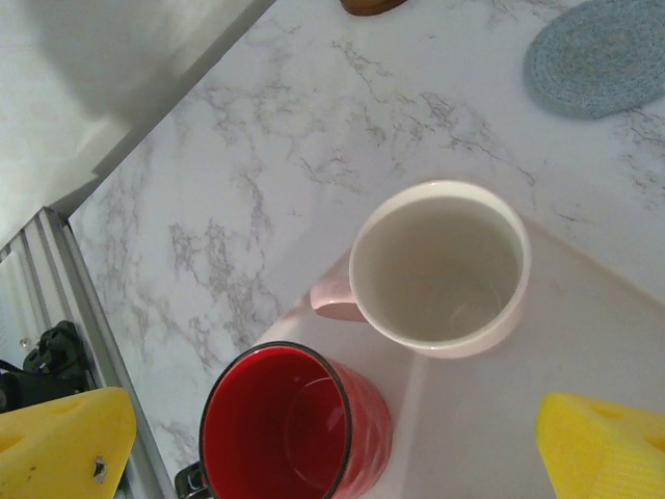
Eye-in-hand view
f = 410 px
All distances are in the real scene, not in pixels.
need distance the spot at pixel [90, 480] to the spot at pixel [577, 129]
Reply in plain English. ~329 mm
Okay, the spot at pixel [244, 370] versus the spot at pixel [610, 458]: which one's closer to the camera? Reply in plain English. Should be the spot at pixel [610, 458].
How far does the spot at pixel [577, 129] lie from the point of view of this shot? Reply in plain English. Roughly 286 mm.
So is the spot at pixel [457, 251] further from the camera than 200 mm, would you say? Return a boolean. true
